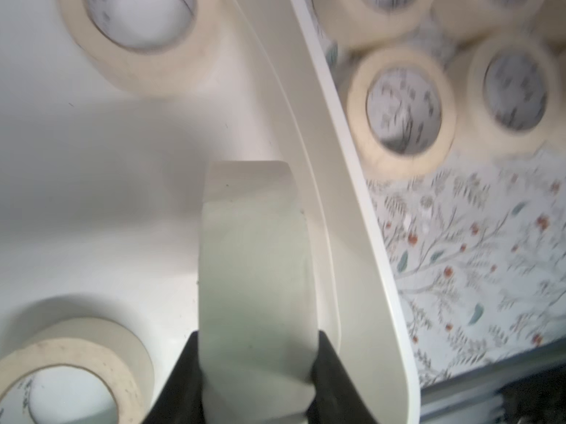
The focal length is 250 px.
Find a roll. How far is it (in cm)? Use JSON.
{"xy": [395, 93], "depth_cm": 26.1}
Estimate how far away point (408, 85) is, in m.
0.24
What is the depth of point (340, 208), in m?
0.17
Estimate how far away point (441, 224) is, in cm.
26.9
